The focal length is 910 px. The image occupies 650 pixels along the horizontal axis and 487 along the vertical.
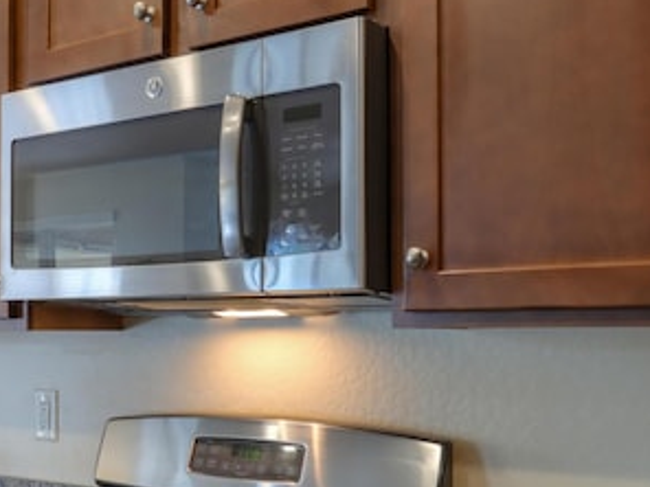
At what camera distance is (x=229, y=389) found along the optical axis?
6.03 feet

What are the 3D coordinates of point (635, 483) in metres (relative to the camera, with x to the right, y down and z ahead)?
(0.48, 0.38, 1.47)

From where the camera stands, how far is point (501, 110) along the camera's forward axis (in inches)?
51.8

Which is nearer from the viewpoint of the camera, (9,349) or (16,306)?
(16,306)

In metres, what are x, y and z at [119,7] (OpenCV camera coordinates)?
(-0.37, -0.42, 1.63)

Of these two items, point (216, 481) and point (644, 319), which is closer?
point (644, 319)

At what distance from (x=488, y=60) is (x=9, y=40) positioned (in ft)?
3.16

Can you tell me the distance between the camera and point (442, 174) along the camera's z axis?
135 centimetres

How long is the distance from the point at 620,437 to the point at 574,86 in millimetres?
571

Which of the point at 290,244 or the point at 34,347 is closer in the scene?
the point at 290,244

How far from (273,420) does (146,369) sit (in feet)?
1.23

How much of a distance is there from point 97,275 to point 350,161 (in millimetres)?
512

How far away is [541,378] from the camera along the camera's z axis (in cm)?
155

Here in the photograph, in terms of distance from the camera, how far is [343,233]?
4.39 ft

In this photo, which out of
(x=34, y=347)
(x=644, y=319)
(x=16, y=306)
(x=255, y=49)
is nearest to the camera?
(x=644, y=319)

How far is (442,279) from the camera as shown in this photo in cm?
133

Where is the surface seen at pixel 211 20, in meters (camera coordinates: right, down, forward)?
(-0.19, -0.37, 1.53)

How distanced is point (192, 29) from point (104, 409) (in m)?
0.90

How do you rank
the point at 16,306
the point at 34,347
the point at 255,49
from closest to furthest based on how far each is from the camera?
the point at 255,49
the point at 16,306
the point at 34,347

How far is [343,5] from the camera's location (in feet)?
4.66

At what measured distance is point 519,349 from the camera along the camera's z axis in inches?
62.1

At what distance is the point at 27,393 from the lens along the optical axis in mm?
2103

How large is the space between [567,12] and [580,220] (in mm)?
275
